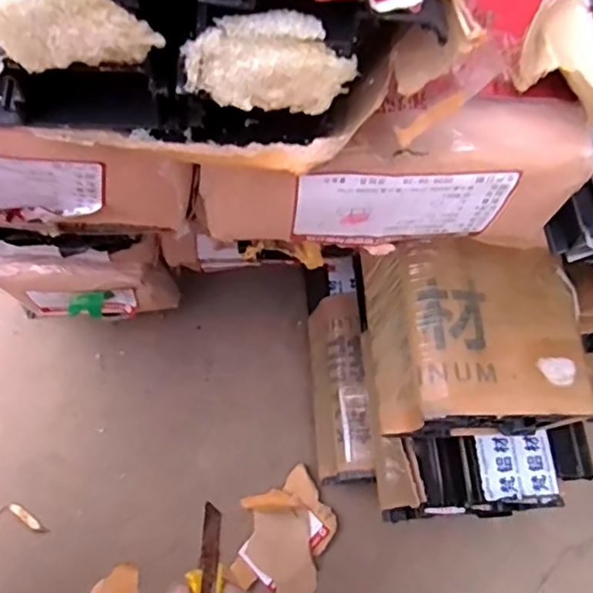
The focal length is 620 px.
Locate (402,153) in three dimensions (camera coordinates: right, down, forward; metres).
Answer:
(0.045, -0.060, 0.259)

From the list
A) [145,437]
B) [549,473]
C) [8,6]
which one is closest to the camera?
[8,6]

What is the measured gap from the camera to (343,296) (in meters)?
0.716

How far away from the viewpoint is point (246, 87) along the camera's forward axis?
19.9cm

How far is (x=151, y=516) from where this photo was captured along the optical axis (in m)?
0.731

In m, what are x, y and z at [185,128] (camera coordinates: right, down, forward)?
(-0.041, -0.062, 0.228)

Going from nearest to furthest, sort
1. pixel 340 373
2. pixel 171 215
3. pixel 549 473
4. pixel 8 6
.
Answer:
pixel 8 6, pixel 171 215, pixel 549 473, pixel 340 373

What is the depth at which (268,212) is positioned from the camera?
0.954ft

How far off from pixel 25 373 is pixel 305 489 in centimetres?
37.7

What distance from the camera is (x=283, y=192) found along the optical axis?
0.890ft

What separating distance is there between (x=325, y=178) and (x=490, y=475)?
33.9cm

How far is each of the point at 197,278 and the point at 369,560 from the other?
0.412 m

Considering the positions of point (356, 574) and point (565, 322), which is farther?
point (356, 574)

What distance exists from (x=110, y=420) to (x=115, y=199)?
557 mm

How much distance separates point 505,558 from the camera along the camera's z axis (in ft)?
2.407

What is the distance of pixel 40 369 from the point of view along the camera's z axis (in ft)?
2.562

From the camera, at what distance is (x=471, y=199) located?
28.5 cm

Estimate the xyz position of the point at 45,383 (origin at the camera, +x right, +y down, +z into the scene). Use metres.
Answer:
(-0.316, 0.110, 0.776)

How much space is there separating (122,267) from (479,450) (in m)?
0.351

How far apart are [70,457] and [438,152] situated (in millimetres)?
649

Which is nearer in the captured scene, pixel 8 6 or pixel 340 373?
pixel 8 6

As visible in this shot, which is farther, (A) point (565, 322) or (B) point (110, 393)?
(B) point (110, 393)

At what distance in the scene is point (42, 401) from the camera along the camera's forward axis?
0.769m
